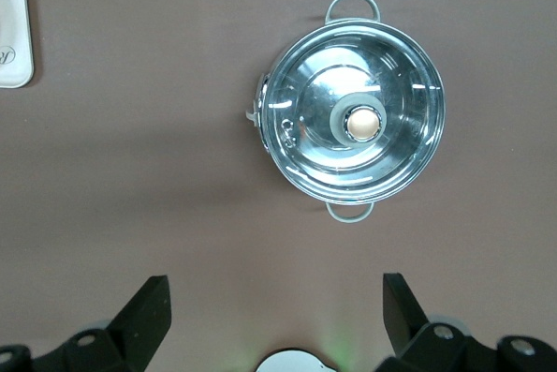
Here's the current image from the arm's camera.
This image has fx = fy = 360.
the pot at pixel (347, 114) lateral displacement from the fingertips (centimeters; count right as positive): +6.9
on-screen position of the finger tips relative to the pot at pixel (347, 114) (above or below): below
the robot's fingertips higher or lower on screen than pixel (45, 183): lower
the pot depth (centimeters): 43.0
